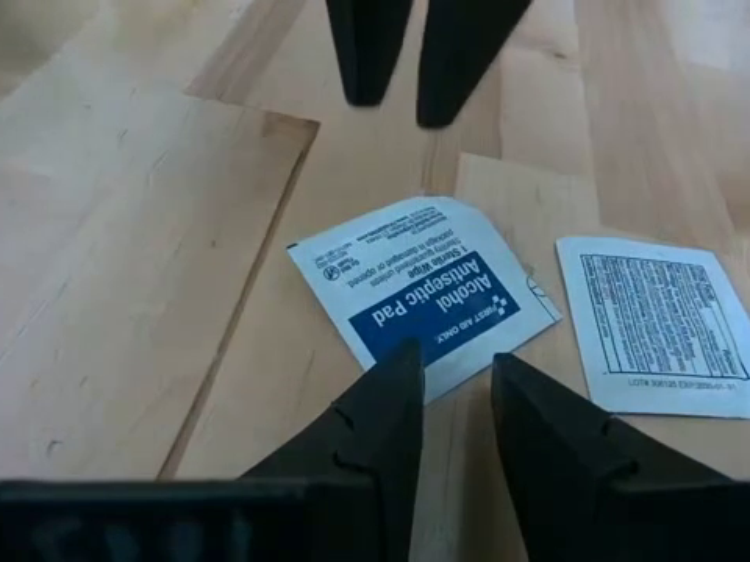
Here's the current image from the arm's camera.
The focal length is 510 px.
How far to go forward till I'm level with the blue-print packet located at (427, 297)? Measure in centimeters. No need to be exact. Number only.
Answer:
1
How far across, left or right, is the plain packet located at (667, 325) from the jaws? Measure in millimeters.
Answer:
right by 51
